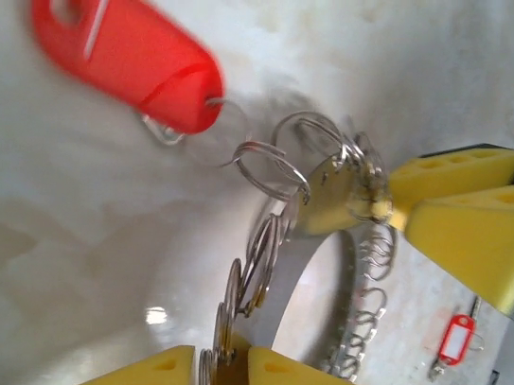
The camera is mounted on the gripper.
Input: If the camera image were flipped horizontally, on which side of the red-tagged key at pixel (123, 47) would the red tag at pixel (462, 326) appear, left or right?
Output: Left
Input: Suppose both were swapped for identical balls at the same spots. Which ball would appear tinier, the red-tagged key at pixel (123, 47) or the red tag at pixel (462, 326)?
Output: The red tag
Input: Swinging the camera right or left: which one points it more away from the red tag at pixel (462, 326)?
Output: Left
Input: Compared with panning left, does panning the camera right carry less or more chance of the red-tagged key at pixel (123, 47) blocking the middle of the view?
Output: Less
